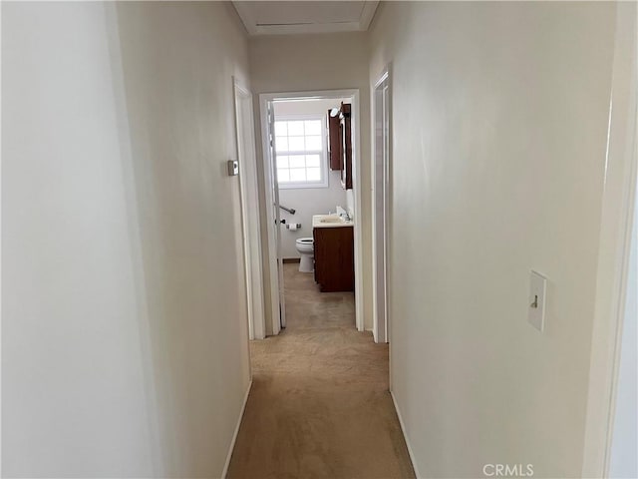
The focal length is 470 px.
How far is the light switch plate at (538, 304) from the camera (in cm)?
96.4
